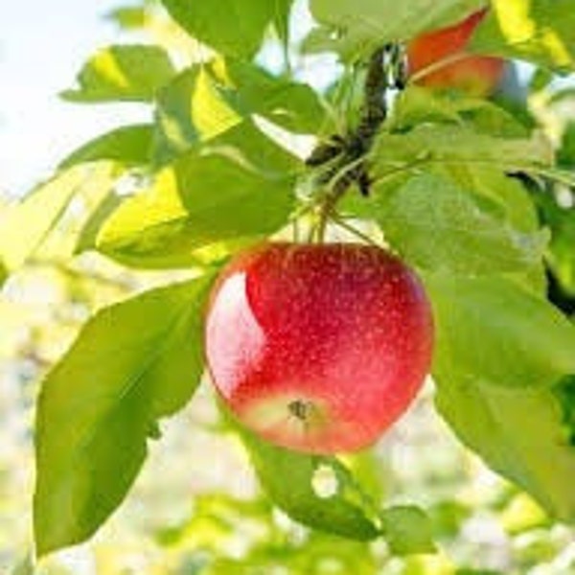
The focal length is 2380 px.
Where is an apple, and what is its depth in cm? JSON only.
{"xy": [318, 342], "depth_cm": 83.7}
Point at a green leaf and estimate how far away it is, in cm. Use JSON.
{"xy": [111, 406], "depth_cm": 92.0}
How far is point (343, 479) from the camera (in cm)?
100.3
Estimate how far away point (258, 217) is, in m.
0.850
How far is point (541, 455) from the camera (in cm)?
98.6
